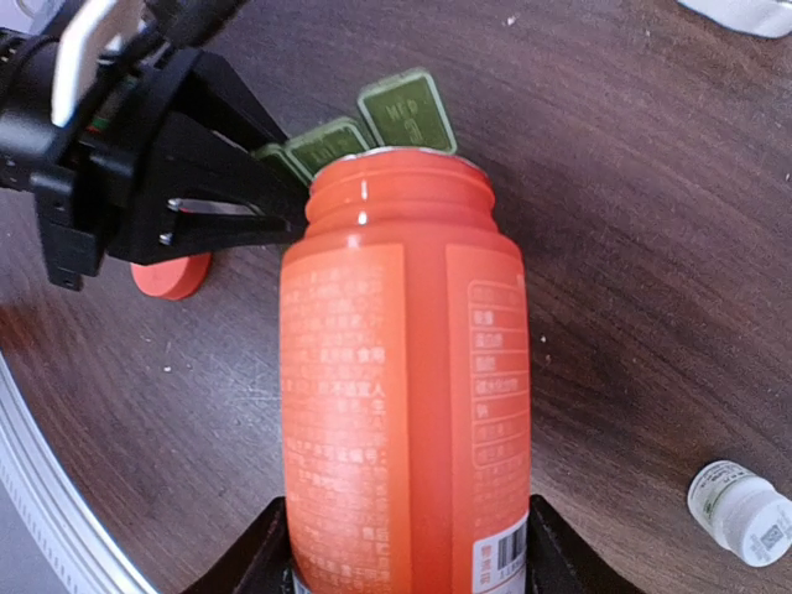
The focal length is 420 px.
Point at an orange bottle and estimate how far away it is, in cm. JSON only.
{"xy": [405, 376], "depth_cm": 6.8}
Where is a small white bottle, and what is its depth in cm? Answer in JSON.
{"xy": [733, 501], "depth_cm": 10.3}
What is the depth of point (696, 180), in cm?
15.0
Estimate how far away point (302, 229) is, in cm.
16.3
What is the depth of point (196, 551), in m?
0.20
